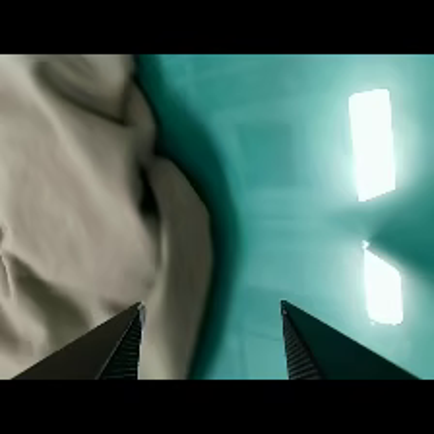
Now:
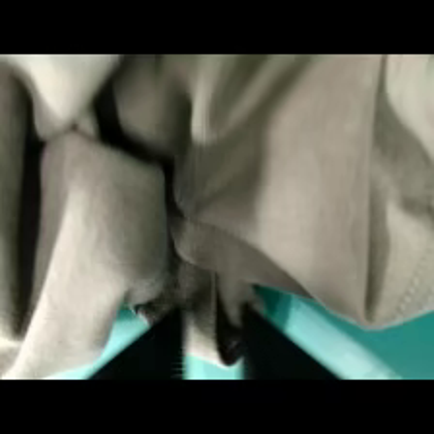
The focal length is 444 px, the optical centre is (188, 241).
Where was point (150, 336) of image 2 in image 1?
on the gripper
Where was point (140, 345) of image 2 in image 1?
on the gripper
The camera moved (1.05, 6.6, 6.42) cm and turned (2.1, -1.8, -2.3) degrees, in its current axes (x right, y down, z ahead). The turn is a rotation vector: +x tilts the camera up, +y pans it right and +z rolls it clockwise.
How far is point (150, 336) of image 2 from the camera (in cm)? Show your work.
In image 1: it moves with the camera, so can't triangulate
Estimated depth: about 15.7 cm
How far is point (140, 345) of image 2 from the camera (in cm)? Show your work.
In image 1: it moves with the camera, so can't triangulate
Estimated depth: about 14.9 cm
